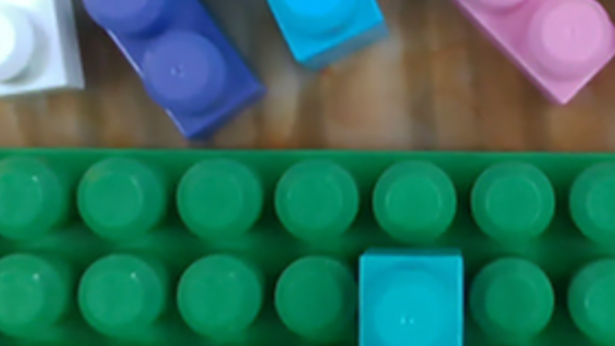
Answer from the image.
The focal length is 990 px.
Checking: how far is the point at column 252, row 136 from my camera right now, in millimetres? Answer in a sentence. The point at column 252, row 136 sits about 359 mm away.
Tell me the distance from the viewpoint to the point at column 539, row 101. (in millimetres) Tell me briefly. Close to 346 mm.
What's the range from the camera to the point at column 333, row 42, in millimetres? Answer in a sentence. It's 317 mm away.
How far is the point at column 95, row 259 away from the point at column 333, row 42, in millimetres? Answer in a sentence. I get 108 mm.
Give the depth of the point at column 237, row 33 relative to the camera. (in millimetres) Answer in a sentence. I'd estimate 361 mm.
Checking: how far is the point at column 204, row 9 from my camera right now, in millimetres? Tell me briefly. Close to 347 mm.
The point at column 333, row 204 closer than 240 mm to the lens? No
